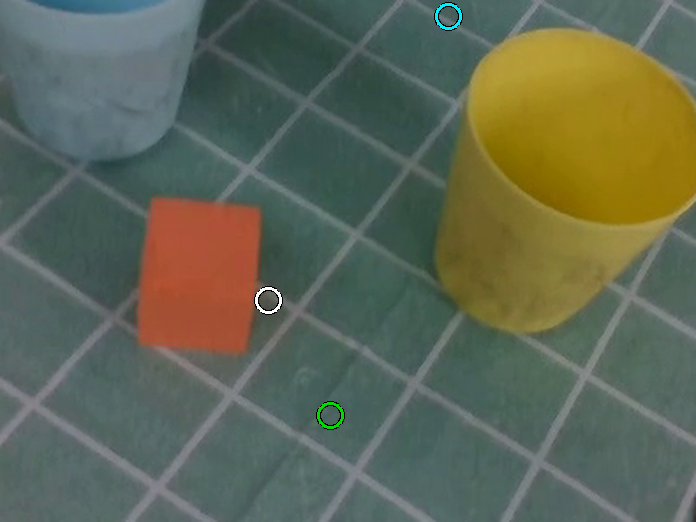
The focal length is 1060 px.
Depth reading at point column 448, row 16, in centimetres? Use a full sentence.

The camera is separated from point column 448, row 16 by 47.7 centimetres.

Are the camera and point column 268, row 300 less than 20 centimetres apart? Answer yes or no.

no

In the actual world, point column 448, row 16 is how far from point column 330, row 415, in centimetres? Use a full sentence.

In the real scene, point column 448, row 16 and point column 330, row 415 are separated by 20.7 centimetres, point to point.

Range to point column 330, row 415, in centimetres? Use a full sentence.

The distance between the lens and point column 330, row 415 is 35.6 centimetres.

